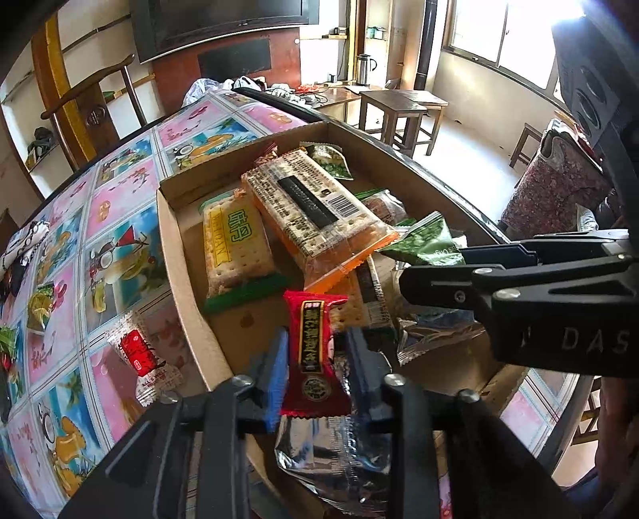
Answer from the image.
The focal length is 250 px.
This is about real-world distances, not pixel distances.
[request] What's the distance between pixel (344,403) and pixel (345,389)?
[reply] 0.3 inches
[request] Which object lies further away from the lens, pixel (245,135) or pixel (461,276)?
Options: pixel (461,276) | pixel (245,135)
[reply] pixel (245,135)
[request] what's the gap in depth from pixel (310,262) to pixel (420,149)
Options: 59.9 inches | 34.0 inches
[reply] 59.9 inches
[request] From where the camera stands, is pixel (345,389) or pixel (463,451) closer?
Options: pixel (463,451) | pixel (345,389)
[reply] pixel (463,451)
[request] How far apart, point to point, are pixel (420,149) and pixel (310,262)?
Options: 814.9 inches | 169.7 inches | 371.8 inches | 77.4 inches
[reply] 77.4 inches
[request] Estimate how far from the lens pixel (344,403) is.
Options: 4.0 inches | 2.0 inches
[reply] 4.0 inches
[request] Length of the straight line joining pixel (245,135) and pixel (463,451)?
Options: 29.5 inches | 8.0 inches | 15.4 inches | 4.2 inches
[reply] 15.4 inches
